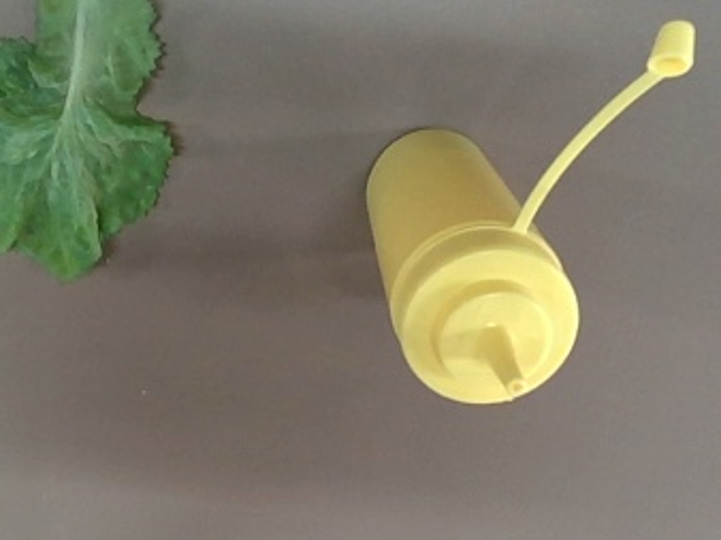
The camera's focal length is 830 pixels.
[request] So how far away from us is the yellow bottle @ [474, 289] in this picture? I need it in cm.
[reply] 28.8 cm
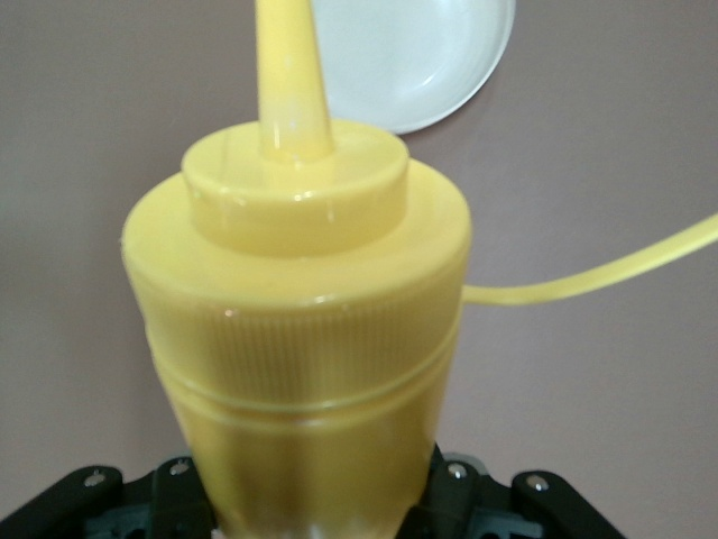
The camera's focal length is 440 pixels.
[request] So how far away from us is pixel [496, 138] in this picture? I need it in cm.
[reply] 36.0 cm
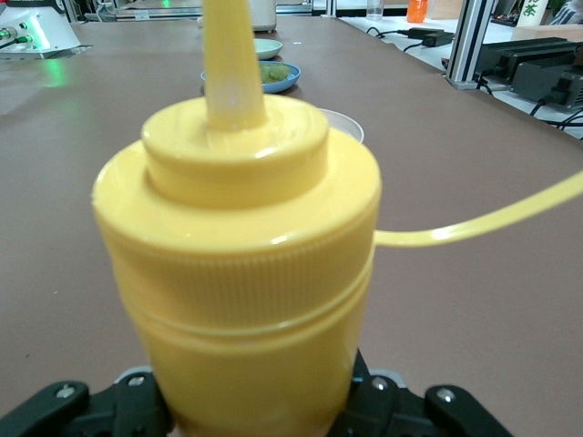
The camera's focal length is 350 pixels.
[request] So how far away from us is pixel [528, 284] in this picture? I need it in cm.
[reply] 26.2 cm
